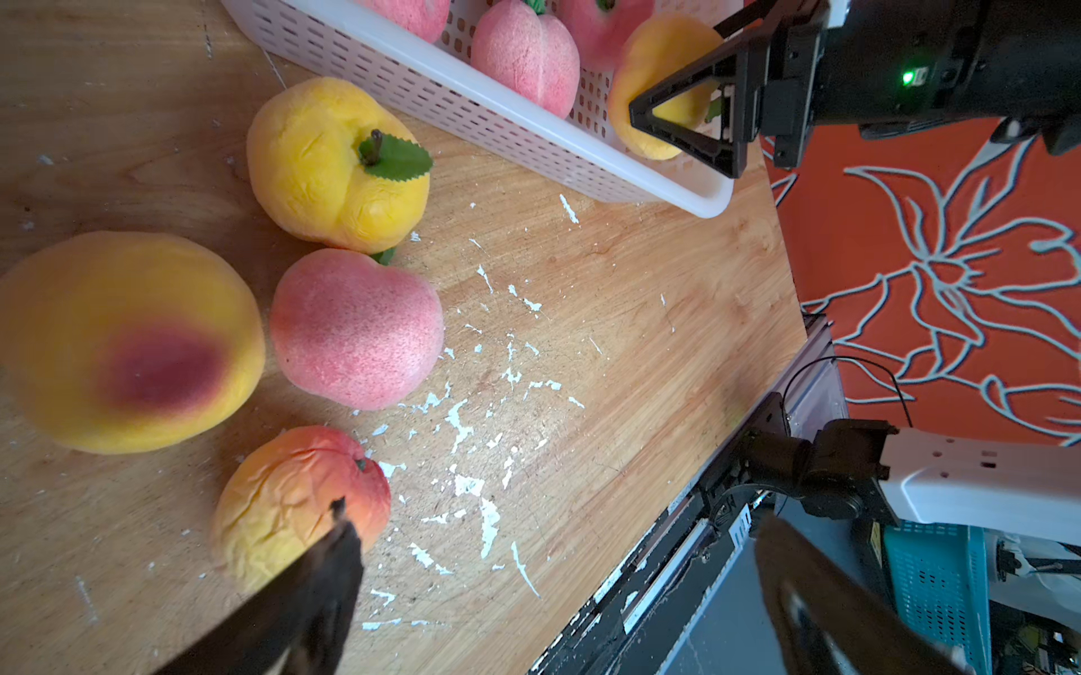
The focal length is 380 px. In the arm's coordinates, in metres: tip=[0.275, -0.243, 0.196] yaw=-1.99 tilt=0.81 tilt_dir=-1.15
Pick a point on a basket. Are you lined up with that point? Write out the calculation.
Basket: at (335, 50)
Going straight down, the gripper lands at: (386, 436)
Offset right in the picture ≈ -0.043 m
Offset up in the picture ≈ 0.188 m
Picture right, in the arm's axes = (cos(yaw), sin(yaw)) = (cos(-1.99), sin(-1.99)) = (-0.407, -0.913)
Picture up, in the arm's axes = (-sin(yaw), cos(yaw)) = (0.913, -0.407)
Move = offset right · picture right + offset up · picture up = -0.043 · (-0.407, -0.913) + 0.188 · (0.913, -0.407) = (0.189, -0.037) m
New position = tip + move = (0.275, -0.243) + (0.189, -0.037) = (0.464, -0.280) m
Distance to move = √(0.189² + (-0.037)²) = 0.193 m
Lined up (within 0.02 m)? 0.193 ≥ 0.02, so no
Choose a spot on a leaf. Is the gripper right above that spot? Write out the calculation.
Leaf: at (392, 158)
Going straight down, the gripper lands at: (386, 436)
Offset right in the picture ≈ -0.020 m
Offset up in the picture ≈ 0.130 m
Picture right, in the arm's axes = (cos(yaw), sin(yaw)) = (cos(-1.99), sin(-1.99)) = (-0.407, -0.913)
Picture up, in the arm's axes = (-sin(yaw), cos(yaw)) = (0.913, -0.407)
Move = offset right · picture right + offset up · picture up = -0.020 · (-0.407, -0.913) + 0.130 · (0.913, -0.407) = (0.127, -0.035) m
New position = tip + move = (0.275, -0.243) + (0.127, -0.035) = (0.402, -0.278) m
Distance to move = √(0.127² + (-0.035)²) = 0.132 m
Lined up (within 0.02 m)? 0.132 ≥ 0.02, so no
